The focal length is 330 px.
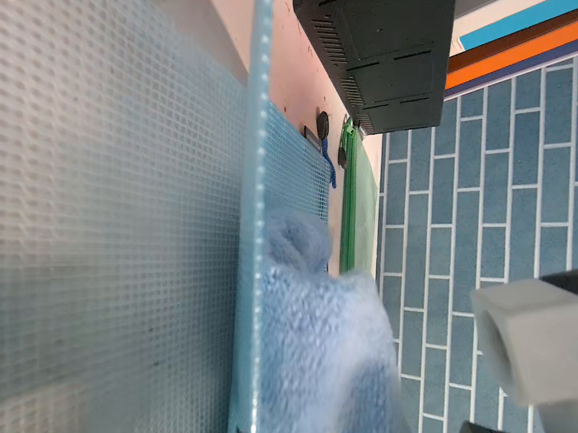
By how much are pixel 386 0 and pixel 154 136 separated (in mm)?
179

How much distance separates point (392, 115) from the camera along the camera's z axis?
0.385m

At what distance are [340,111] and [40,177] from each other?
1.000 feet

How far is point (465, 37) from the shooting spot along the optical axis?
11.48 inches

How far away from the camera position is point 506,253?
634mm

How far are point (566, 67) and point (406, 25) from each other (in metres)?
0.559

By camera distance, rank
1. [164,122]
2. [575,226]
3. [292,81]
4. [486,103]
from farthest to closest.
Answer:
[486,103] > [575,226] > [292,81] > [164,122]

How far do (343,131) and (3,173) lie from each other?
31.8cm

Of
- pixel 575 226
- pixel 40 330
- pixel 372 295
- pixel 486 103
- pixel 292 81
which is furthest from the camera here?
pixel 486 103

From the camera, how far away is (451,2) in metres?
0.223

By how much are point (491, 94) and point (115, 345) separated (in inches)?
29.53

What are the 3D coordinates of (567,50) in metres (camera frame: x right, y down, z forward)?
(0.211, -0.117, 0.299)

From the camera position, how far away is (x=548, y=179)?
625 mm

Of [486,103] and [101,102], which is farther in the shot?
[486,103]

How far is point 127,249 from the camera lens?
0.296 ft

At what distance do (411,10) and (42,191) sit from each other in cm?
23.2

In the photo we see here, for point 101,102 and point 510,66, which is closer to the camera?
point 101,102

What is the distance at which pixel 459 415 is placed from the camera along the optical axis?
632 mm

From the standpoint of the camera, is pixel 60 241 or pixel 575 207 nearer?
pixel 60 241

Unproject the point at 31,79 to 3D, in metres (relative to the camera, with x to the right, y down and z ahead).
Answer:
(-0.055, -0.027, 0.068)

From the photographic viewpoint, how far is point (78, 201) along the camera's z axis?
0.077 meters

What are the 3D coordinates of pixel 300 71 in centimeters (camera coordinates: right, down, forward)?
(0.5, -8.9, 23.5)

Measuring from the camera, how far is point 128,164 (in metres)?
0.091
